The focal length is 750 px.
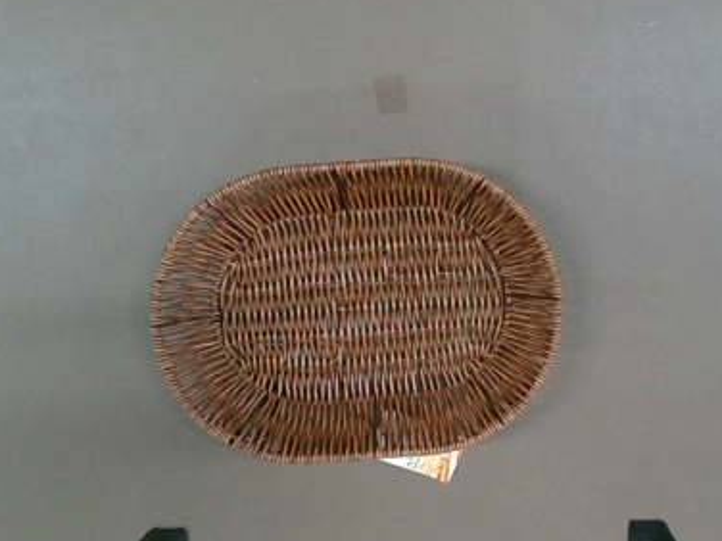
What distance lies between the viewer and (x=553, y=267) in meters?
0.537

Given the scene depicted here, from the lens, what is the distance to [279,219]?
584mm

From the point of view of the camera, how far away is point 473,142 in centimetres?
56.9

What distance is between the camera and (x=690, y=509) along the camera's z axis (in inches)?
23.32

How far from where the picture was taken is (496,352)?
575mm

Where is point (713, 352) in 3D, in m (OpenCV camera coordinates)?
(0.284, 0.066, 0.570)

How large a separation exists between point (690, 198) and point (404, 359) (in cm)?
25.9

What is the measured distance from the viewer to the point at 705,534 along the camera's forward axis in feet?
1.949

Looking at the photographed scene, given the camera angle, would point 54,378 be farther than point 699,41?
Yes

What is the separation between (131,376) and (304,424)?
0.145 metres

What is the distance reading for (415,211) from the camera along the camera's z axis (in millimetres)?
571

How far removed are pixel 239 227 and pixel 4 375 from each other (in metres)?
0.225

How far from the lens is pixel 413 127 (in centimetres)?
57.2

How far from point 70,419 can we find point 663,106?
1.740 feet

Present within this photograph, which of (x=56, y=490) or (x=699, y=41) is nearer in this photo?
(x=699, y=41)

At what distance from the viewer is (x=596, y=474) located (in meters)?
0.594

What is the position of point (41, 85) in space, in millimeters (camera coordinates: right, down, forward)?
(-239, -140, 595)

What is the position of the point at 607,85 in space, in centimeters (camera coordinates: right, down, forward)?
(18.9, -14.3, 55.2)

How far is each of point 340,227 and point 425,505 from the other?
23.8 centimetres

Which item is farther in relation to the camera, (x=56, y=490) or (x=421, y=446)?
(x=56, y=490)

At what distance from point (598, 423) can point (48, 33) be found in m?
0.521
